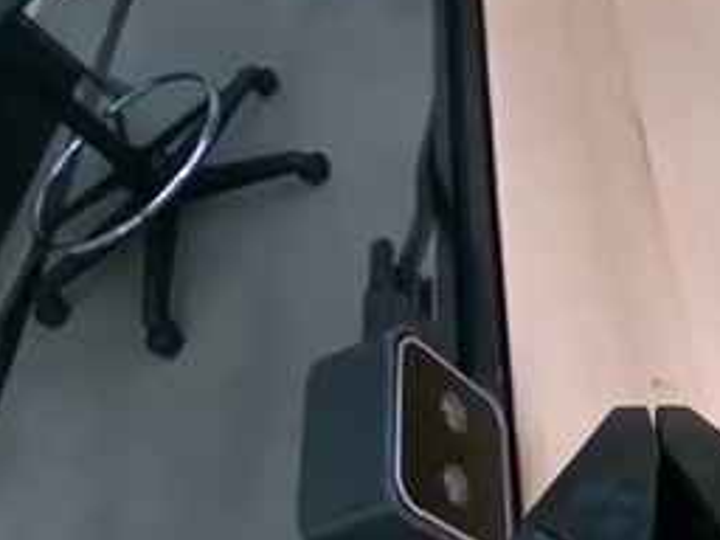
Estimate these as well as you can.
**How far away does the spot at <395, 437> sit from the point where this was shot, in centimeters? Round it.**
Around 19 centimeters.

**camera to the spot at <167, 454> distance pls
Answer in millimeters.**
Close to 1599 millimeters.

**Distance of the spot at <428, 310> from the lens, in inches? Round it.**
The spot at <428, 310> sits about 10 inches away.

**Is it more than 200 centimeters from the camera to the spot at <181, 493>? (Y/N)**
N.

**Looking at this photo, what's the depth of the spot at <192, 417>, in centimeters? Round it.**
It's 161 centimeters away.

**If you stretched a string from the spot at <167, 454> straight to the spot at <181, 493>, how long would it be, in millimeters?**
Roughly 97 millimeters.

